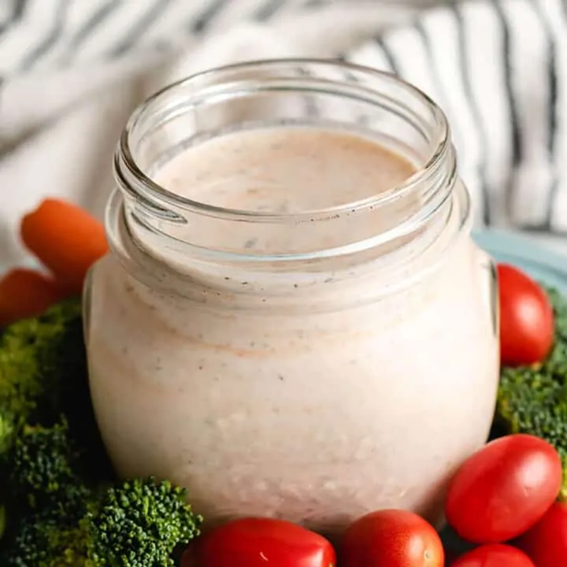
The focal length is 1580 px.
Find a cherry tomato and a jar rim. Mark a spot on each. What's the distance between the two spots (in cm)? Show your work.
Cherry tomato: at (503, 489), depth ≈ 33.3 cm
Jar rim: at (296, 216), depth ≈ 31.1 cm
Difference across the image ≈ 7.1 cm
Depth difference = 33.3 - 31.1 = 2.2 cm
Total distance = √(difference across the image² + depth difference²) = √(7.1² + 2.2²) = 7.4 cm
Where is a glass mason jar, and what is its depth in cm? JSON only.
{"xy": [294, 312], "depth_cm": 31.9}
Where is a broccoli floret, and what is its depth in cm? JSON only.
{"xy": [47, 470], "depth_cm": 35.1}
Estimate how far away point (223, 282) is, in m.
0.319
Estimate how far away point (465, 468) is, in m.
0.341
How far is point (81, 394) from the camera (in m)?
0.380
